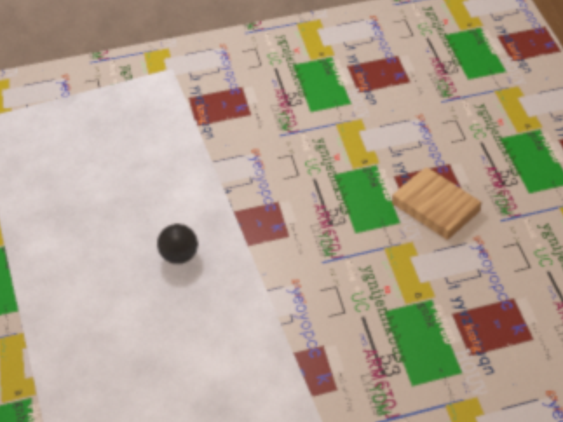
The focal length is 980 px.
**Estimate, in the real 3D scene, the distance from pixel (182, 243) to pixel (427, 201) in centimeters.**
24.7 cm

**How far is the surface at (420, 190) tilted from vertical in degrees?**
90°

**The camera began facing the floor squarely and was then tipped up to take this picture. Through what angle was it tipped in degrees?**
42°

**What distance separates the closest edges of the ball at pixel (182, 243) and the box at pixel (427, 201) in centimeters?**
20.0 cm

